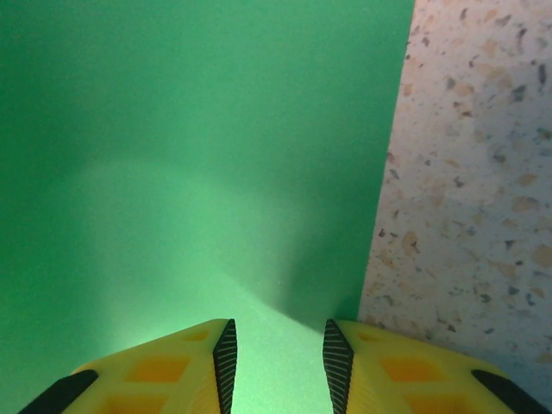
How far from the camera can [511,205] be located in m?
0.063

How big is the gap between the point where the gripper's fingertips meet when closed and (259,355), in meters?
0.021

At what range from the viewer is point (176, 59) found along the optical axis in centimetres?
9.7

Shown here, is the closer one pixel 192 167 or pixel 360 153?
pixel 360 153

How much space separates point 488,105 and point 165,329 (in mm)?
122

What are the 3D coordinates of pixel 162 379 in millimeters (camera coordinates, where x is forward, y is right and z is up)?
(65, -22, -33)

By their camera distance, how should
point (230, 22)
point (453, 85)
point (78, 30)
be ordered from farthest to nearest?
point (78, 30) > point (230, 22) > point (453, 85)

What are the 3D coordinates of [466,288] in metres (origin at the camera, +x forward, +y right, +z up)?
(0.070, 0.040, -0.016)

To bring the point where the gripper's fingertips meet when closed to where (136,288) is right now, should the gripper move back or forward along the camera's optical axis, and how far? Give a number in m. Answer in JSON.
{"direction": "forward", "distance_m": 0.033}

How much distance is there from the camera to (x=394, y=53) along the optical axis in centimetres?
6.8

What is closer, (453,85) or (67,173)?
(453,85)

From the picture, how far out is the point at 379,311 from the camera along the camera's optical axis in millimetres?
83

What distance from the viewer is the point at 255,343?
108mm

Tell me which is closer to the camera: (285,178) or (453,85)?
(453,85)

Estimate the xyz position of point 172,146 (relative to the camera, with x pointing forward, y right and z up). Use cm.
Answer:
(10.5, -3.2, 2.0)

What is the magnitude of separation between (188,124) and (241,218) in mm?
32

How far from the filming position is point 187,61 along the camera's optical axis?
96 millimetres

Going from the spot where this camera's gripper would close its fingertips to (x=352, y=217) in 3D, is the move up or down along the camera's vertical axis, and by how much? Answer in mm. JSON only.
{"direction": "up", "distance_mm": 33}

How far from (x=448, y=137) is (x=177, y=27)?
7.8cm

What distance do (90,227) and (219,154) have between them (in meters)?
0.064

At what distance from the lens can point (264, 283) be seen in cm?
10.0

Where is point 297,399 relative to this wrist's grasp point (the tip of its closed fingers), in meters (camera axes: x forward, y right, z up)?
(0.012, 0.005, -0.025)

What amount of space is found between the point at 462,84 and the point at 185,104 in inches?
2.84

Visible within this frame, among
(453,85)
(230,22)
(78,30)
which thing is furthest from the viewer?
(78,30)

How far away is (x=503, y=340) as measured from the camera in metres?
0.068

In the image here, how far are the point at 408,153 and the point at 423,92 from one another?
0.012 metres

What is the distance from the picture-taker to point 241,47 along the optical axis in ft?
0.281
